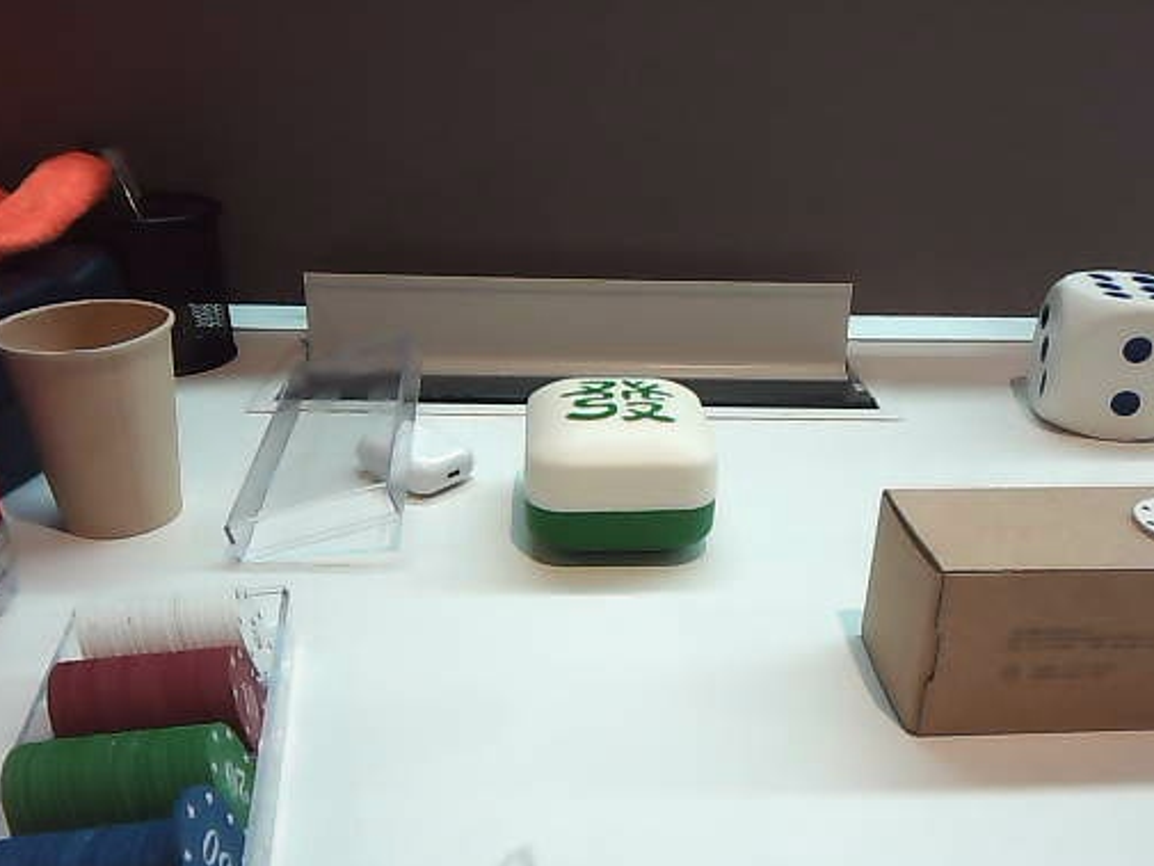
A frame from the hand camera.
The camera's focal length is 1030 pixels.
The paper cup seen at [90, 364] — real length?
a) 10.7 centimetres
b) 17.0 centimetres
a

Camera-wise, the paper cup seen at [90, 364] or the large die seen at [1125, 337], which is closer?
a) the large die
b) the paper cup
b

